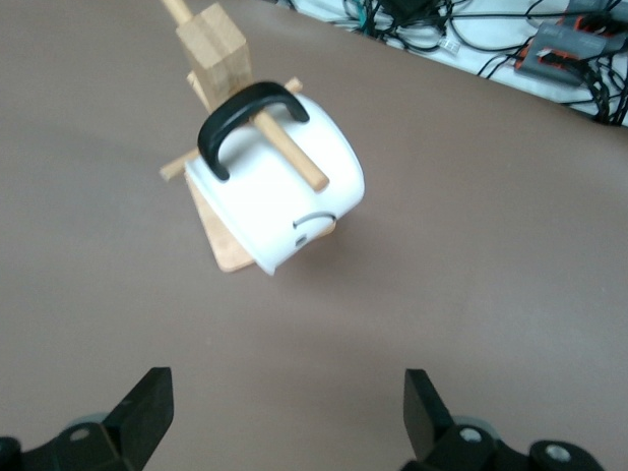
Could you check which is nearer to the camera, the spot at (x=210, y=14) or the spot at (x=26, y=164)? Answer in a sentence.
The spot at (x=210, y=14) is closer.
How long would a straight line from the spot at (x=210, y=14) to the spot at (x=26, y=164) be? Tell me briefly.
Looks like 45.9 cm.
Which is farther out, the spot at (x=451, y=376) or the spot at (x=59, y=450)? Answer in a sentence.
The spot at (x=451, y=376), it's more distant.
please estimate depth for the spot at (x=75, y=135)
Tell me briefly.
About 52.1 cm from the camera.
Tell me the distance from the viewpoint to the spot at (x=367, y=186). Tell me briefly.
53.8 cm or so.
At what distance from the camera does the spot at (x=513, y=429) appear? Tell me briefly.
Depth: 50.8 cm.
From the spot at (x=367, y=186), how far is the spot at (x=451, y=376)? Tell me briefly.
Close to 27.5 cm.
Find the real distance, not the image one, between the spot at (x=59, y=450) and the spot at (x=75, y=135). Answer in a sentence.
My estimate is 52.8 cm.
